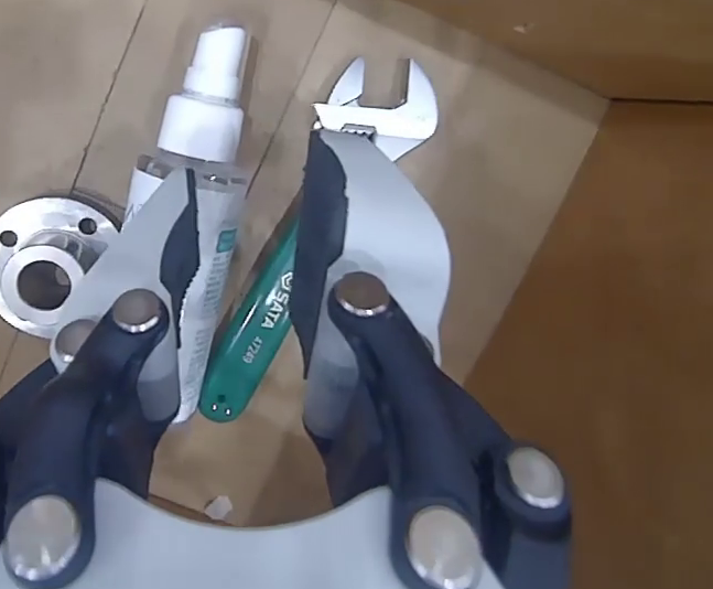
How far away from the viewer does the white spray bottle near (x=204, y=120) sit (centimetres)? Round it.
16
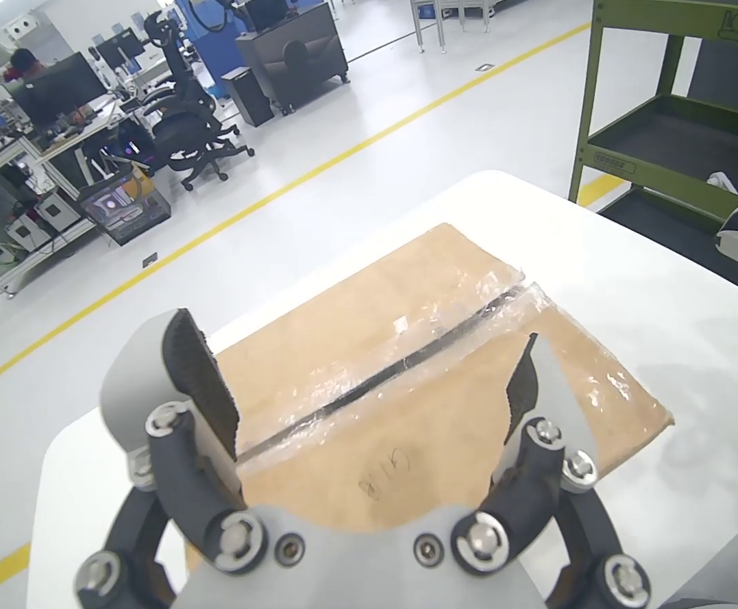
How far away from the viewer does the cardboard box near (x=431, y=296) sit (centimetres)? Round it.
27
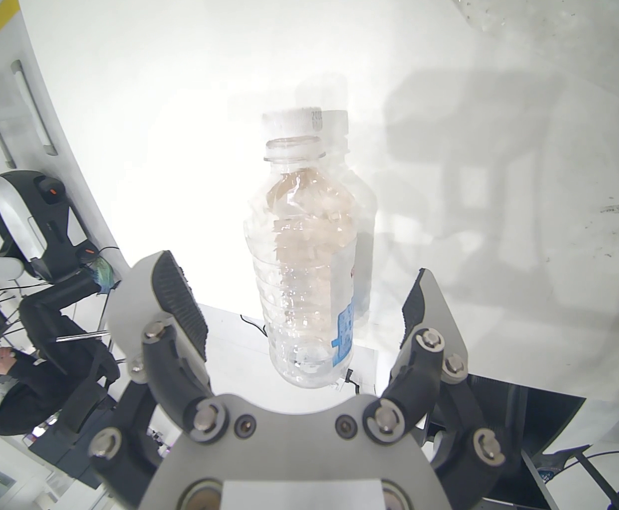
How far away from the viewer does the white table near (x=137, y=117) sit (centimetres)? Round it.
18
